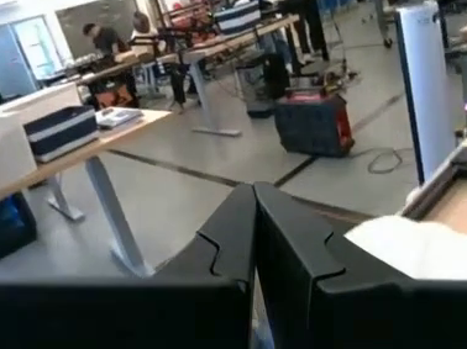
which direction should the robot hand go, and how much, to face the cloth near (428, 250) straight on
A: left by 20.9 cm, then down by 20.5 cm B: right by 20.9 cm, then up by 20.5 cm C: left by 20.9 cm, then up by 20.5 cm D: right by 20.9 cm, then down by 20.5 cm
D
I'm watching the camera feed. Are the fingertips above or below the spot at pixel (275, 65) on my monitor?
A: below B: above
A
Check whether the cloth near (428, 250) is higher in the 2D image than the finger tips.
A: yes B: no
B
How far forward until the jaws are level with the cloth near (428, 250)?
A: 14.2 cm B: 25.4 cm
B
